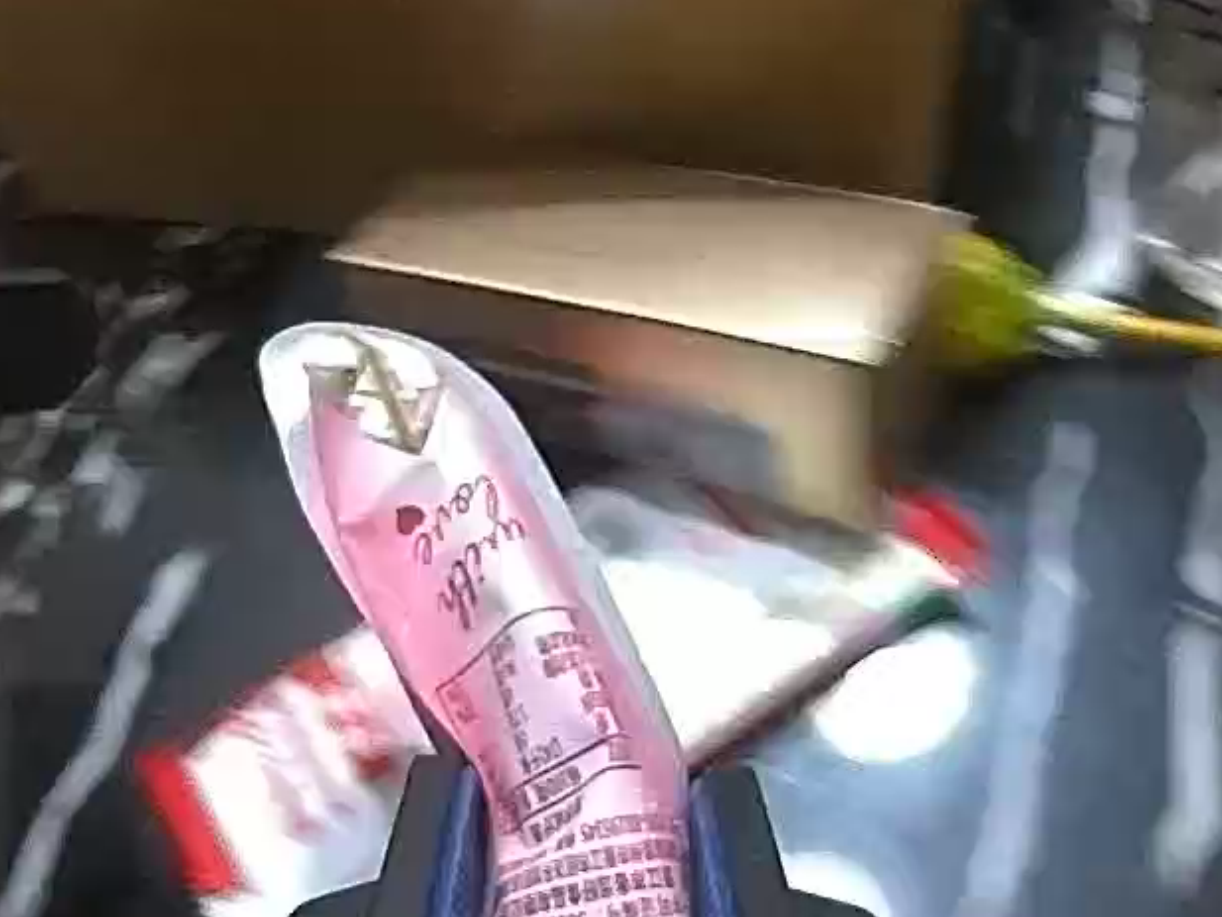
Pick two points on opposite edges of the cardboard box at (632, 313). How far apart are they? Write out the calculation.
Physical size ~ 5.2 cm
Endpoints: (607, 447), (660, 170)
Size in pixels = sqrt((660 - 607)**2 + (447 - 170)**2) = 282 px
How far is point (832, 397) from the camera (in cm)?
18.3
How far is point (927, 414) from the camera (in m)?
0.222
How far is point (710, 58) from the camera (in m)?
0.210
